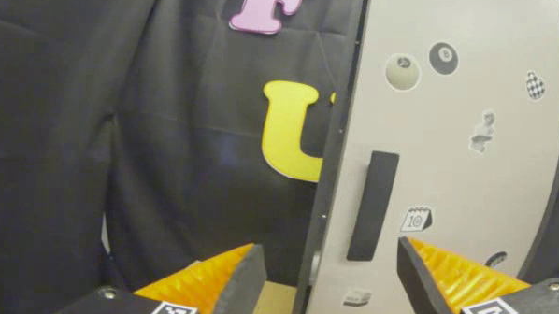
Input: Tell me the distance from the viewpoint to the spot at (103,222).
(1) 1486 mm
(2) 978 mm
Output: 2
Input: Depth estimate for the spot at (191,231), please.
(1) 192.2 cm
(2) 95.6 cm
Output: 2
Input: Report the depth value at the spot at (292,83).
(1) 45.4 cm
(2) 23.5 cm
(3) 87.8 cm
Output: 3
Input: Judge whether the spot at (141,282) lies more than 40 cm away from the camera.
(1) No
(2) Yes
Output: 2
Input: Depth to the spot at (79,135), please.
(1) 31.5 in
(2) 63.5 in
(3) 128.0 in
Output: 1
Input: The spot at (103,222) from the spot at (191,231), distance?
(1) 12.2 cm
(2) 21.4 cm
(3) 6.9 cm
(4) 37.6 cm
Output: 4
